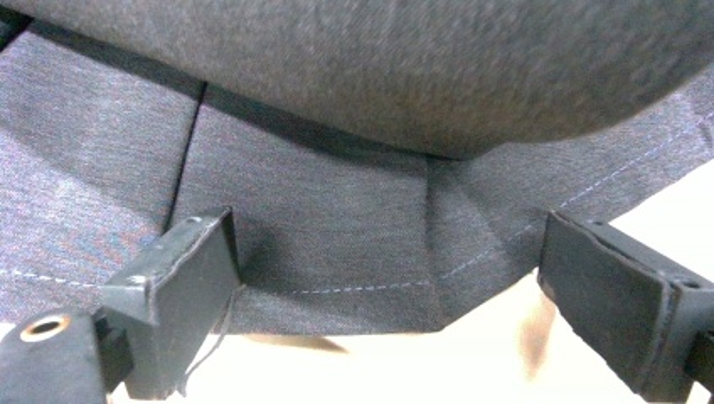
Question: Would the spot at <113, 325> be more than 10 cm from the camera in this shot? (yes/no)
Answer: No

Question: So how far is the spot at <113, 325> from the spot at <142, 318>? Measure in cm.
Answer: 0.5

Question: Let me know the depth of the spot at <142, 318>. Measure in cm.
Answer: 6.0

